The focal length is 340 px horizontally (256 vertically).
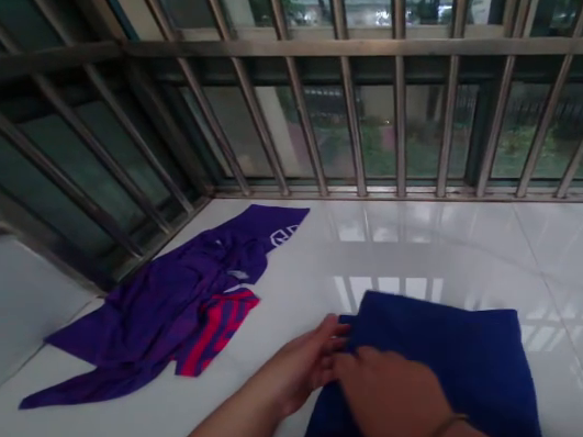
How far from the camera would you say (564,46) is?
488 mm

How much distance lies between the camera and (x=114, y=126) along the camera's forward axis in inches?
30.38

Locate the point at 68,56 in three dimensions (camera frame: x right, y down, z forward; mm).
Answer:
(-316, -322, 674)

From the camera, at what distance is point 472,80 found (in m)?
0.642

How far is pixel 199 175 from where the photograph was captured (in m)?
0.987

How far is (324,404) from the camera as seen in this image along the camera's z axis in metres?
0.426

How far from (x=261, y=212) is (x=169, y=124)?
0.311 metres

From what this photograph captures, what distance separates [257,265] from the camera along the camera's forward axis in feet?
2.319

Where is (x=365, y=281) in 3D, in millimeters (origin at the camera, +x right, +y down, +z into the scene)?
(267, 307, 1219)

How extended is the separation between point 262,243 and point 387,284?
62.8cm

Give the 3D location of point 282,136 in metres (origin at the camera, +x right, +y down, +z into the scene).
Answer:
(-0.032, -0.733, 2.493)

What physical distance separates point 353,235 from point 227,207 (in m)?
0.349

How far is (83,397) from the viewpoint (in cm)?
55.1

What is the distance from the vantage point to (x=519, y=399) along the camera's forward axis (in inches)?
13.49

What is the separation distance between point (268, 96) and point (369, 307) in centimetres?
206.4

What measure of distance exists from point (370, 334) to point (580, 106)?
76.8cm

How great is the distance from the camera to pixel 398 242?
100.0 cm

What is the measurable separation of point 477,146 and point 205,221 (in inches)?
27.49
